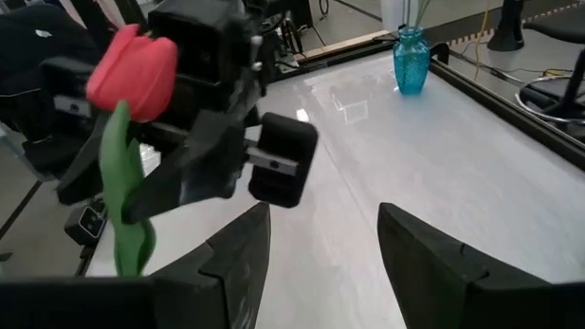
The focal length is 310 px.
Q: Would you say the spot at [535, 7] lies more than 6000 mm from where the camera is? Yes or no?
A: No
Q: Does the camera see the spot at [9, 261] at a greater distance than the spot at [324, 213]? Yes or no?
A: Yes
Q: Quick one: how much further out is the spot at [548, 149] than the spot at [393, 252]? Reply in plain English.
A: It's 361 mm deeper.
Q: How far into the scene is the spot at [368, 174], counting from the camera? Reply in plain English.
A: 492 mm, roughly.
Q: quick q: the spot at [412, 92] under 300 mm from the cam? Yes or no?
A: No
